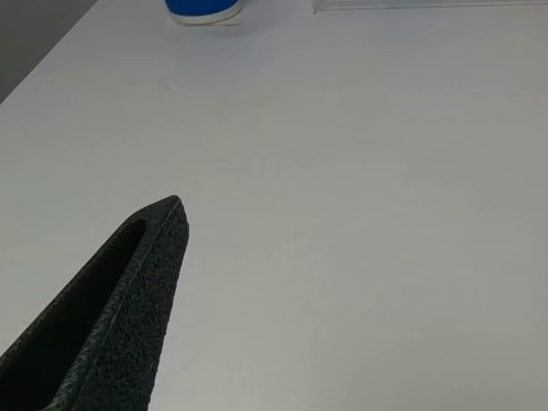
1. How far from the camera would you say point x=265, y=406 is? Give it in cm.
Roughly 25.1 centimeters from the viewpoint.
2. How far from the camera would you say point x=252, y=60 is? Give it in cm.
Roughly 48.0 centimeters from the viewpoint.
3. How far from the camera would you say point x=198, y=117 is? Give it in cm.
Roughly 42.9 centimeters from the viewpoint.
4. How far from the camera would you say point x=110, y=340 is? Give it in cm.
Roughly 9.0 centimeters from the viewpoint.
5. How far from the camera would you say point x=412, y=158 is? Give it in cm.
Roughly 35.8 centimeters from the viewpoint.
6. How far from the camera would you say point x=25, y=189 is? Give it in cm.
Roughly 39.6 centimeters from the viewpoint.
